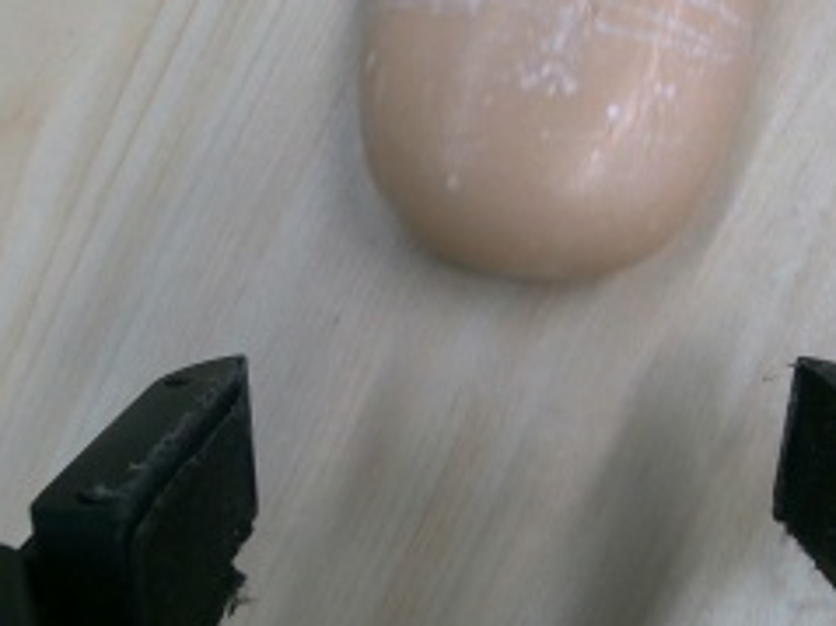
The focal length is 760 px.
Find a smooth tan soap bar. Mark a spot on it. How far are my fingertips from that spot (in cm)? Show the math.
Where the fingertips would meet: pixel (516, 407), depth ≈ 11.4 cm
Smooth tan soap bar: pixel (557, 75), depth ≈ 10.1 cm
Ahead = object depth − fingertip depth = 10.1 − 11.4 = -1.3 cm
Right of the fingertips ≈ 0.5 cm
Down from the fingertips ≈ -4.5 cm
Straight-line distance = √(ahead² + right² + down²) = √((-1.3)² + 0.5² + (-4.5)²) = 4.7 cm
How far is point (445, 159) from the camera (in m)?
0.104
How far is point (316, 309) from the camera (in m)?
0.130
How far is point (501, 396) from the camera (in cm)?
12.7
